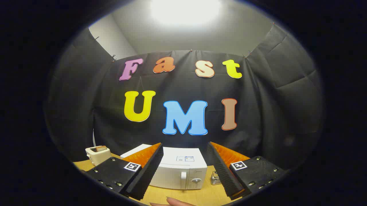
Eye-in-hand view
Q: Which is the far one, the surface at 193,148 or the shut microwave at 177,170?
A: surface at 193,148
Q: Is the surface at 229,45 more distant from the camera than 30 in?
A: Yes
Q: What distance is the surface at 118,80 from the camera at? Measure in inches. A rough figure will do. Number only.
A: 31
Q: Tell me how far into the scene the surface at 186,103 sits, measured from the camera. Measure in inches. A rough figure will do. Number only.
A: 29
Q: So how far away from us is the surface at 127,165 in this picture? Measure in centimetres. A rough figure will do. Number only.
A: 6
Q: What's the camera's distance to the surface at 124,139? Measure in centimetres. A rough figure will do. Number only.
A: 66
